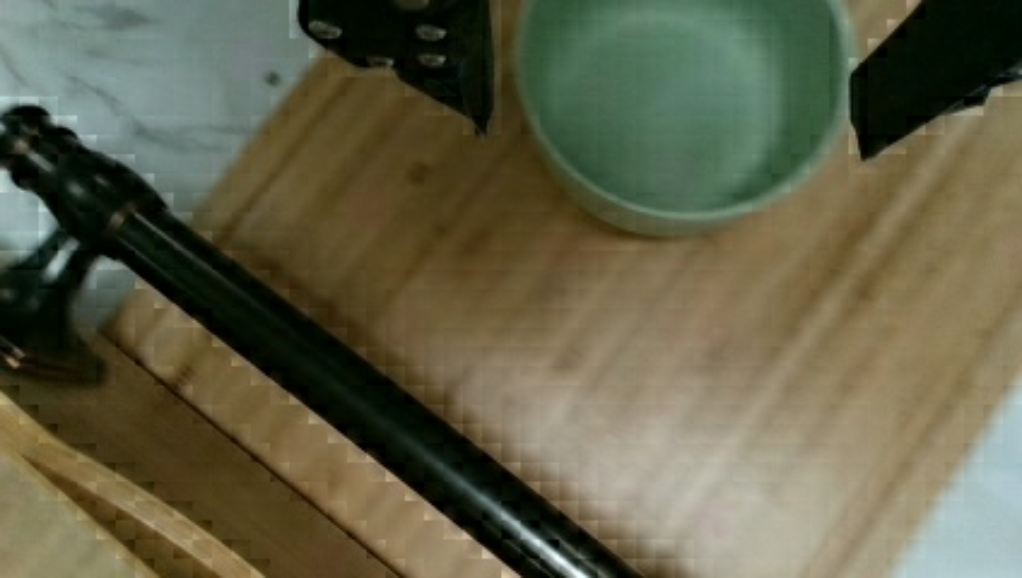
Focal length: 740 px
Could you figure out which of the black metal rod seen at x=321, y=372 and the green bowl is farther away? It would be the green bowl.
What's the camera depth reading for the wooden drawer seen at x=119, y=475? It's 203 mm away.
